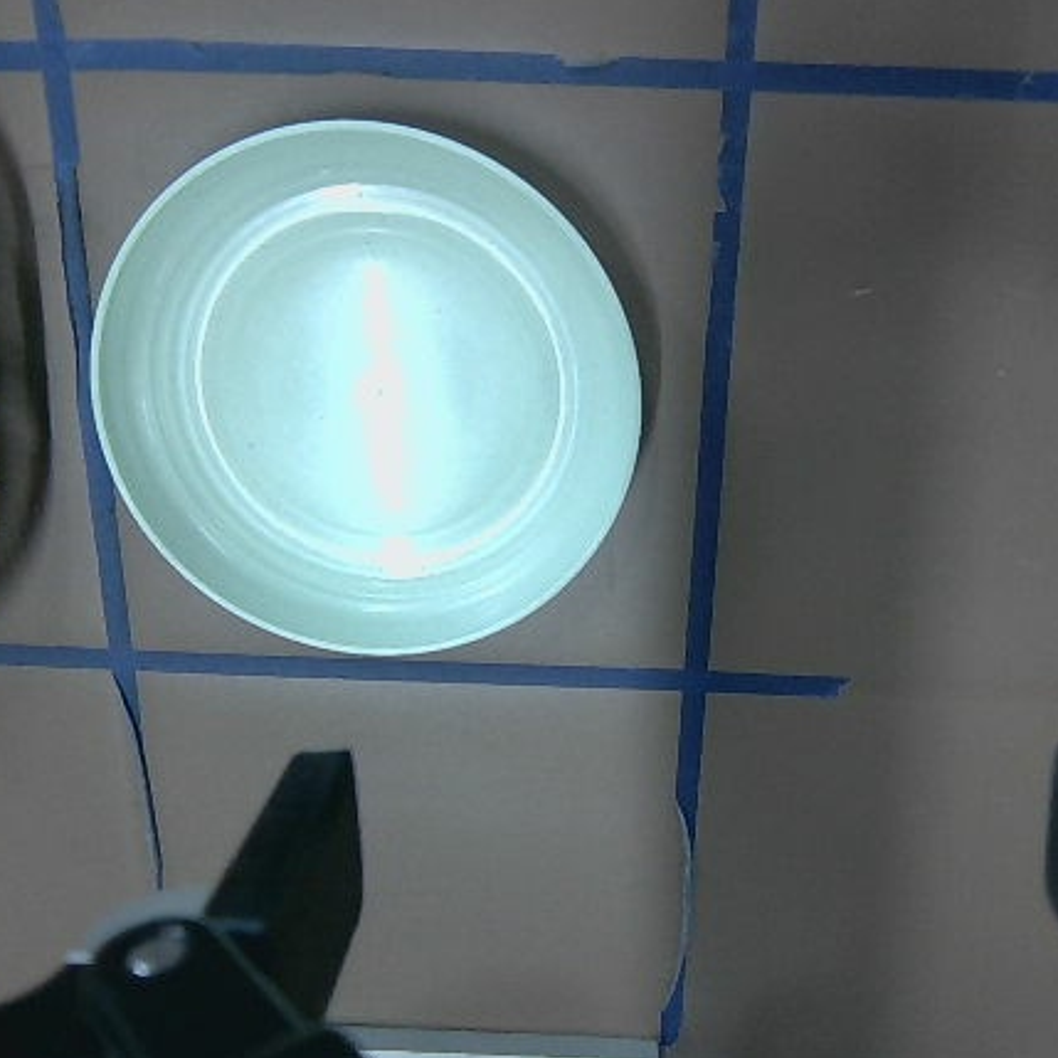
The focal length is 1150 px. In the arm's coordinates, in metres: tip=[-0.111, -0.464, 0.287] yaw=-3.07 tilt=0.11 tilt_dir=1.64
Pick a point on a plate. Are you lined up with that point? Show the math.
Plate: at (366, 361)
Where the gripper would land: (663, 359)
Offset right in the image ~ -0.110 m
Offset up in the image ~ 0.003 m
Image right, in the arm's axes = (cos(yaw), sin(yaw)) = (cos(-3.07), sin(-3.07)) = (-0.997, -0.072)
Image up, in the arm's axes = (-sin(yaw), cos(yaw)) = (0.072, -0.997)
Move = offset right * image right + offset up * image up = -0.110 * (-0.997, -0.072) + 0.003 * (0.072, -0.997) = (0.110, 0.005) m
Goal = tip + move = (-0.111, -0.464) + (0.110, 0.005) = (-0.001, -0.459) m
Distance to move = sqrt(0.110**2 + 0.005**2) = 0.110 m
Lined up (within 0.02 m)? 0.110 >= 0.02, so no
